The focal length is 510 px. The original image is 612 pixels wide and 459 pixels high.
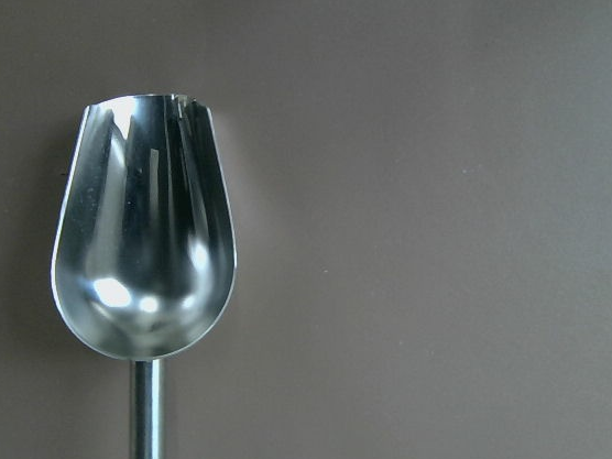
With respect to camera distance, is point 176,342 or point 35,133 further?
point 35,133

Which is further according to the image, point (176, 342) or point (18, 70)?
point (18, 70)

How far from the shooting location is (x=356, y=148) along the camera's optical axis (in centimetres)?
29.8

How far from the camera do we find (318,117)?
0.298 m

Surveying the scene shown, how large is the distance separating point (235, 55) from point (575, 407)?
28.9 centimetres

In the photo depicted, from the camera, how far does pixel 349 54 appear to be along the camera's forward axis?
29.5 centimetres

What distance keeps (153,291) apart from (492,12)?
248mm

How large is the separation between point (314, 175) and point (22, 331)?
20.4 cm

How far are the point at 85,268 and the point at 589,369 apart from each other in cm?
29.8

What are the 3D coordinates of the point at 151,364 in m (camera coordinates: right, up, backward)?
(-0.089, -0.078, -0.290)

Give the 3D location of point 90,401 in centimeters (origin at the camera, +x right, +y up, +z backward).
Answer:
(-13.4, -10.7, -31.2)

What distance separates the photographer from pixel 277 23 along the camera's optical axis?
295 millimetres

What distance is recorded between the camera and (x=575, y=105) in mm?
293

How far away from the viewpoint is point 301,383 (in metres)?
0.308

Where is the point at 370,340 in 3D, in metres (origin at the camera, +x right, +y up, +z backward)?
(0.038, -0.067, -0.305)

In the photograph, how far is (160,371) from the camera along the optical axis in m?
0.300

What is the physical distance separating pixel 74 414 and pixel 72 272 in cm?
9.9

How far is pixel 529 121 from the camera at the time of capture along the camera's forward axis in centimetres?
29.4

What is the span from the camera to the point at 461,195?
0.977 feet

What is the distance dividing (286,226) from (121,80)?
0.130 metres
